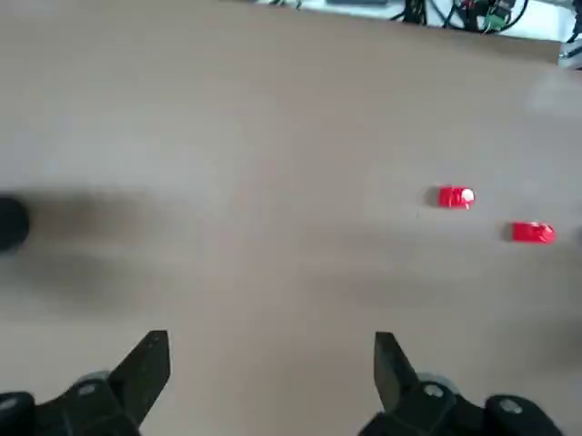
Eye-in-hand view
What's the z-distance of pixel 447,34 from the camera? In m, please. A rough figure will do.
0.56 meters.

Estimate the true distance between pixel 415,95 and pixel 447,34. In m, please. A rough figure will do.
0.11 meters.

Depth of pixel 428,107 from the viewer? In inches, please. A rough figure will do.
23 inches.

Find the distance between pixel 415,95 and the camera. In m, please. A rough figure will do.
0.57 meters.

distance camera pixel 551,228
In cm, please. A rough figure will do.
55 centimeters.

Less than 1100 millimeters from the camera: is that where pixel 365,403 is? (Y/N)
Y.

